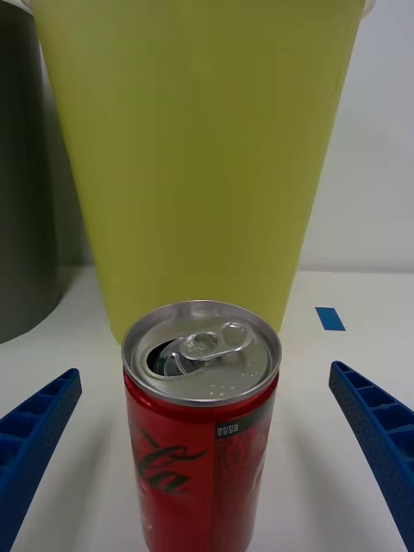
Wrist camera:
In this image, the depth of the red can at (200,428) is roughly 0.09 m.
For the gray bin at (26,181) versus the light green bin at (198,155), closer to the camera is the light green bin.
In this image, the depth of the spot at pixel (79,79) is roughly 0.17 m.
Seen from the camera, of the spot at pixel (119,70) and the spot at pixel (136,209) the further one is the spot at pixel (136,209).
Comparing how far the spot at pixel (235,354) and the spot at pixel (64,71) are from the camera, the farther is the spot at pixel (64,71).
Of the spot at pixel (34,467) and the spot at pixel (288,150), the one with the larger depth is the spot at pixel (288,150).
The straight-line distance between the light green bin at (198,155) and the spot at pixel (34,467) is 0.15 m.
